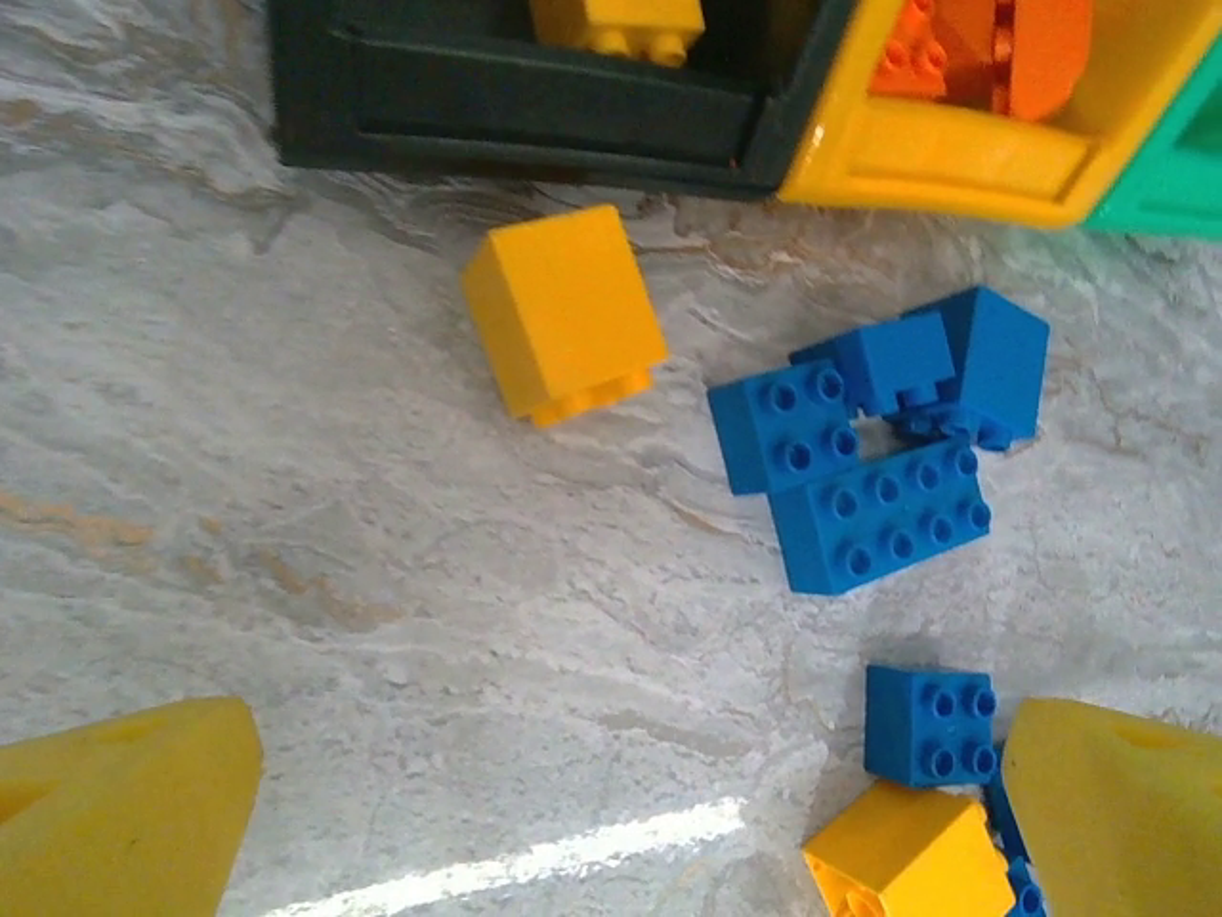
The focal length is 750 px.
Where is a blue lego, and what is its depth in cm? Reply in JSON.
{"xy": [930, 723], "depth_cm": 21.1}
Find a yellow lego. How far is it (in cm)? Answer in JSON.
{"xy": [564, 312], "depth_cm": 16.5}
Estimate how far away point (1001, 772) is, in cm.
23.5
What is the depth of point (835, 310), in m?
0.237
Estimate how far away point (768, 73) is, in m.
0.179
